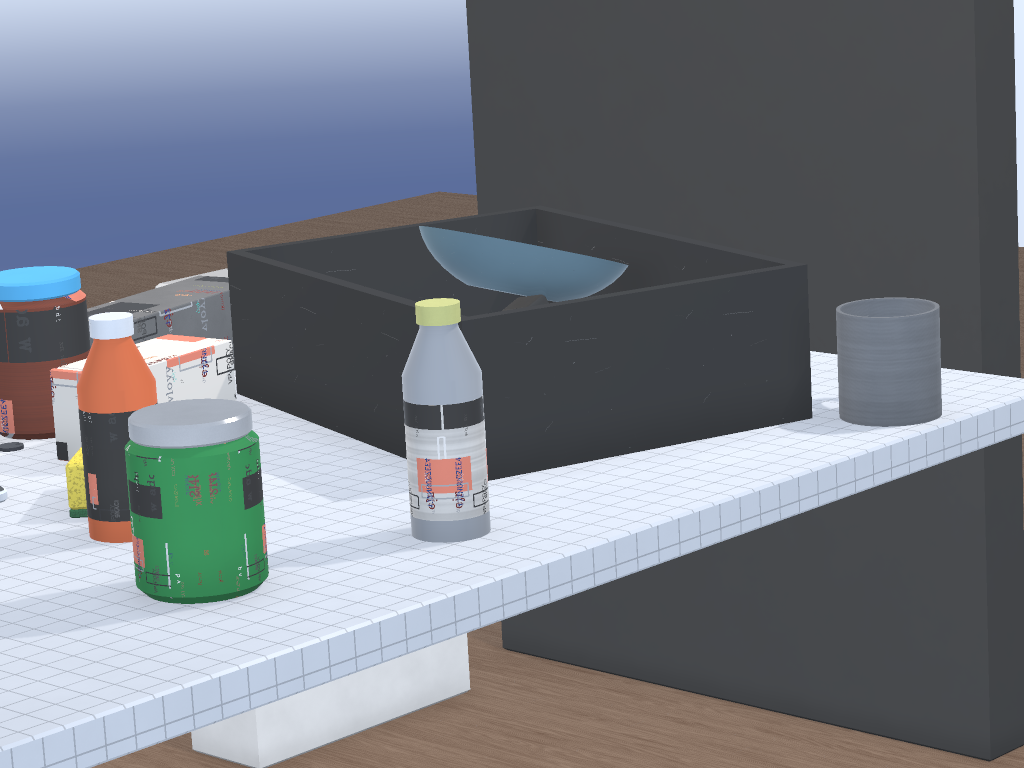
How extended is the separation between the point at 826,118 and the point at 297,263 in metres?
1.460

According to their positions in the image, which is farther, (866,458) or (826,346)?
(826,346)

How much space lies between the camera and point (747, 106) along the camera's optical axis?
3.987 metres

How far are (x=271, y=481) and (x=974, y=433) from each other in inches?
21.20

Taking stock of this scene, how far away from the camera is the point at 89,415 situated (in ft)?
6.962

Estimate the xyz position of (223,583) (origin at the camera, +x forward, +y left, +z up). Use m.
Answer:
(1.974, 0.183, -0.127)

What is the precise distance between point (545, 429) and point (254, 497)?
0.342 meters

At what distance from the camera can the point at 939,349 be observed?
2359mm

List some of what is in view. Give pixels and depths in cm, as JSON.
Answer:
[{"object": "bottle", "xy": [445, 429], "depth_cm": 207.3}, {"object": "bowl", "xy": [519, 265], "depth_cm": 244.3}]

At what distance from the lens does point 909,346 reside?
2333 millimetres

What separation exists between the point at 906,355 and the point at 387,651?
1.896 feet

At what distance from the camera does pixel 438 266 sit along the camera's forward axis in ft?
8.682

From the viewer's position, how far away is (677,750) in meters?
4.032

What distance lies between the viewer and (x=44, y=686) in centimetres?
182.7

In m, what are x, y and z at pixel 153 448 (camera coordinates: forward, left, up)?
(1.962, 0.226, -0.041)

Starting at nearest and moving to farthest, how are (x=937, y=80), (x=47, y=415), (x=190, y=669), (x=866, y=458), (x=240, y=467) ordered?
(x=190, y=669) < (x=240, y=467) < (x=866, y=458) < (x=47, y=415) < (x=937, y=80)

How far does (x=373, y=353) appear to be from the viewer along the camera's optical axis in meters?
2.348

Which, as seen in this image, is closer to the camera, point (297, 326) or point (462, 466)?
point (462, 466)
